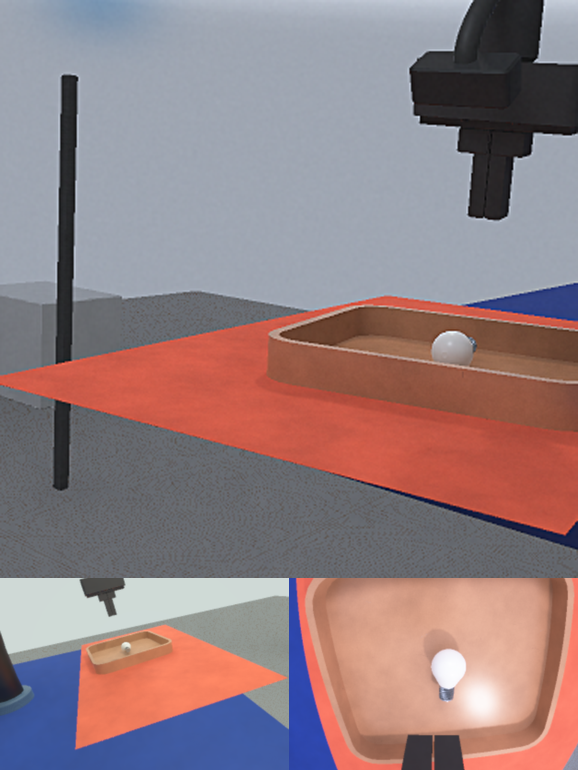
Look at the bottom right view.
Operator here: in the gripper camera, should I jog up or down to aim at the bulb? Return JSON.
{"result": "up"}
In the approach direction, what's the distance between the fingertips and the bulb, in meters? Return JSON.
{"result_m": 0.082}
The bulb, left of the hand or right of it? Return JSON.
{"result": "right"}
